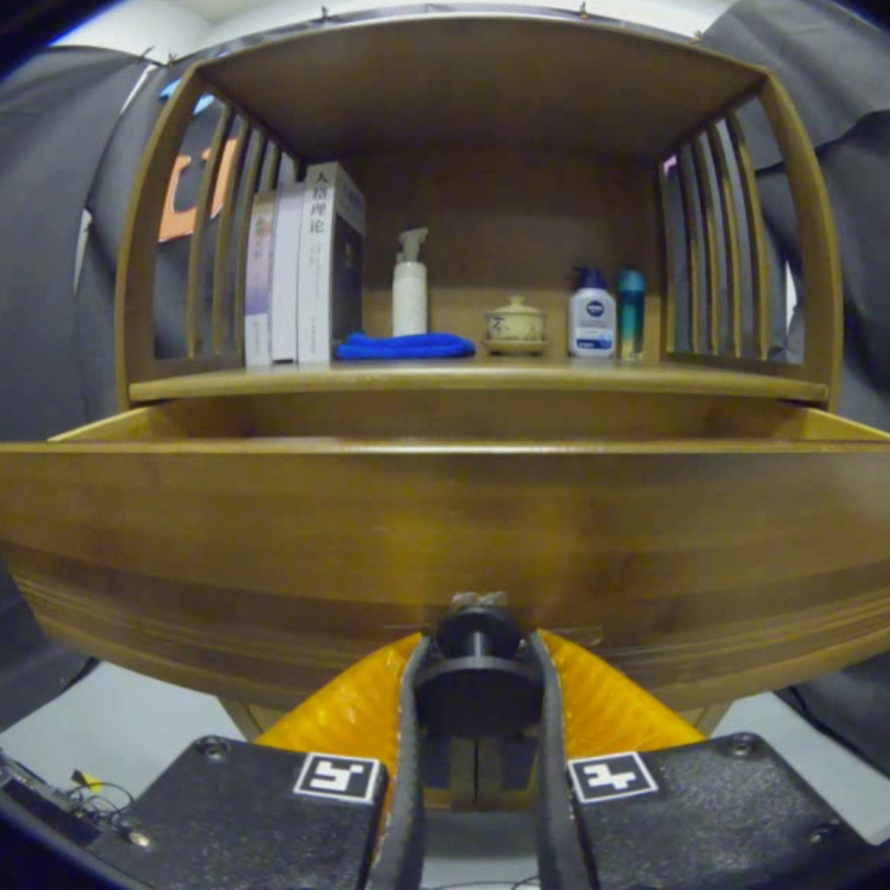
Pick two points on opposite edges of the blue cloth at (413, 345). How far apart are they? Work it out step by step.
Physical size ≈ 14.1 cm
Opposite edges: (340, 345), (473, 345)
Size in the image = 473 - 340 = 133 px
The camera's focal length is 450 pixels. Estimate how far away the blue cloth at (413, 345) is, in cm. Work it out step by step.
Distance = focal length × physical size / size in the image = 450 × 14.1 / 133 = 47.7 cm
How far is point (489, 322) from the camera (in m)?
0.533
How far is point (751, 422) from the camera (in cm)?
33.6
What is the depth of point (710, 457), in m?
0.127
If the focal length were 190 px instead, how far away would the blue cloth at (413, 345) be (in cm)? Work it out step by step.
Distance = focal length × physical size / size in the image = 190 × 14.1 / 133 = 20.1 cm
